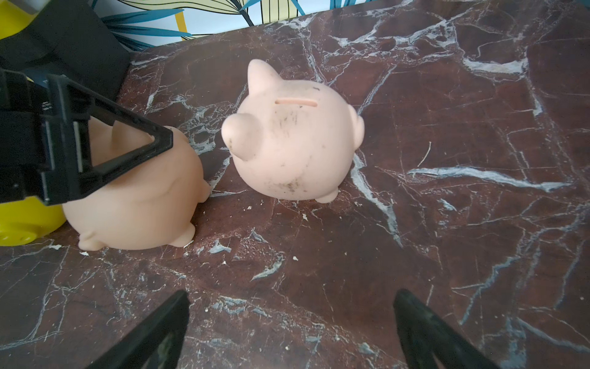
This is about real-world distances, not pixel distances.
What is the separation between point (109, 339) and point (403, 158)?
0.35m

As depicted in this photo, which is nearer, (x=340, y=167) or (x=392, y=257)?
(x=340, y=167)

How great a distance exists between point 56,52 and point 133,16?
212mm

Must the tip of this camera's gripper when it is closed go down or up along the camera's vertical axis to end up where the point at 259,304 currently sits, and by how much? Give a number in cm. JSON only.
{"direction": "down", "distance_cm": 5.7}

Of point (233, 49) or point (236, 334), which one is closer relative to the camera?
point (236, 334)

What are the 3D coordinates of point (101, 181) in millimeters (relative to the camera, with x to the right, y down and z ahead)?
(-125, 0, 138)

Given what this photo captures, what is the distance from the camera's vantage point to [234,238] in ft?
0.75

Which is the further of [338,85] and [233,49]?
[233,49]

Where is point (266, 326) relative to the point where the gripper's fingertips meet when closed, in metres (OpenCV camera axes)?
(-0.021, 0.070, 0.090)

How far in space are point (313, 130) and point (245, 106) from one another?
6.1cm

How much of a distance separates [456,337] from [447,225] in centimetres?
15.7

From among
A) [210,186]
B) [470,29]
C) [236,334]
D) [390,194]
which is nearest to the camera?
[236,334]

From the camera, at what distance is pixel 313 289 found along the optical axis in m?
0.19

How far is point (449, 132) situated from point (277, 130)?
0.20m

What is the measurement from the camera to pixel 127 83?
409 mm

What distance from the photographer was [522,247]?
173mm

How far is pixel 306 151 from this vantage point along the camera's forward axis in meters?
0.15

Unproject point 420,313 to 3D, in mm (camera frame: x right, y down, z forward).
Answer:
(49, 46, 77)

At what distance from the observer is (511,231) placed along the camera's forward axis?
18.0 cm

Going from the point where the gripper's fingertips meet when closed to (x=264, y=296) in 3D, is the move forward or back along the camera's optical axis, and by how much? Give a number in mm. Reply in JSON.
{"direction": "forward", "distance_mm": 101}

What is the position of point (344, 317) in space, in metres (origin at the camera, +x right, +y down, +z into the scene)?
(0.047, 0.108, 0.177)

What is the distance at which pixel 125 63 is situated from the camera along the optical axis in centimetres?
42.5

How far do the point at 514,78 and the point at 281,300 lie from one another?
351 millimetres

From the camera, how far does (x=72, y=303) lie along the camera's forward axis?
232mm

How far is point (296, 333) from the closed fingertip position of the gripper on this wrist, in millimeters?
110

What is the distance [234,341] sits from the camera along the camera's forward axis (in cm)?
18.6

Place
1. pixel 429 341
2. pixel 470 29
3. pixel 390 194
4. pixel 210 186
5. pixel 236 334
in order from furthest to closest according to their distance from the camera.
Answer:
pixel 470 29 > pixel 210 186 > pixel 390 194 > pixel 236 334 > pixel 429 341
